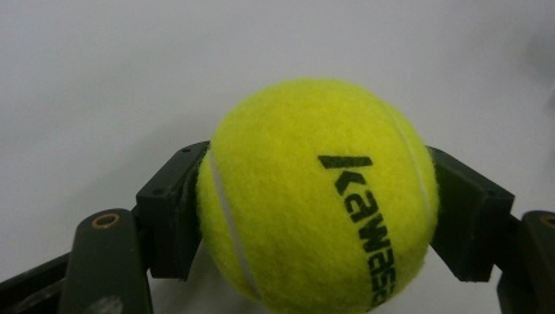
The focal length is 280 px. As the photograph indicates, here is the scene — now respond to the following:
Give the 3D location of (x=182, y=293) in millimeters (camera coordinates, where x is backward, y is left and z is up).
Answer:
(-100, 33, -49)

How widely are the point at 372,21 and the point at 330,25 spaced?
3.1 centimetres

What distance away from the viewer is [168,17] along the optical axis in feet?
0.480

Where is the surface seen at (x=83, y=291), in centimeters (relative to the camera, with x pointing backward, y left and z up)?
(-4.6, 3.2, -2.2)

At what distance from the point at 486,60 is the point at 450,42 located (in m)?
0.027

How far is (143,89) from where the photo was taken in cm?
12.8

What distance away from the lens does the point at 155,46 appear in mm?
138

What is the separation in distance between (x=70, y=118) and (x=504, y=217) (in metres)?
0.152

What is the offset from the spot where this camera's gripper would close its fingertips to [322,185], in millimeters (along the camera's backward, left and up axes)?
(62, 2, 2)

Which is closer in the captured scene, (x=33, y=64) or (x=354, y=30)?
(x=33, y=64)

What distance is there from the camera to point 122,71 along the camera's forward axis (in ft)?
0.424

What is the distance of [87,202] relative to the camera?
4.14 inches

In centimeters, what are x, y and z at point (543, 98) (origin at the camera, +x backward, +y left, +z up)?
(-18.4, -17.5, 3.8)

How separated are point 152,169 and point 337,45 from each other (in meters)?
0.121

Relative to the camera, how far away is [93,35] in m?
0.133

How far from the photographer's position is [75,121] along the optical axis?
0.116 meters

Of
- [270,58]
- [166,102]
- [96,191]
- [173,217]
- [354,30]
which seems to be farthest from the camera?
[354,30]

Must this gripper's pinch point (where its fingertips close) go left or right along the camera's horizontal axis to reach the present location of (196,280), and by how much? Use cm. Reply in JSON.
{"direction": "left", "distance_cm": 4.0}

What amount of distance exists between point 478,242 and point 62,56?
170 mm

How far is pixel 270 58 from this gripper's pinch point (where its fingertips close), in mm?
71

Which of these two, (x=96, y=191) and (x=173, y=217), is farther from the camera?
(x=96, y=191)

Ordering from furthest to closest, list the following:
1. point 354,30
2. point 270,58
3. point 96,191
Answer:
point 354,30
point 270,58
point 96,191

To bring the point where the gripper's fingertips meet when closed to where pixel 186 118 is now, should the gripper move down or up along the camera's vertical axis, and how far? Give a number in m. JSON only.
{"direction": "up", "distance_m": 0.024}

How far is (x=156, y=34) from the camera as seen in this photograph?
141 mm

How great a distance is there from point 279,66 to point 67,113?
0.324 feet

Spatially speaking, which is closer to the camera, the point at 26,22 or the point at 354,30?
the point at 26,22

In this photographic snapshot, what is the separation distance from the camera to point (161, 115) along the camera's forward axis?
0.125 metres
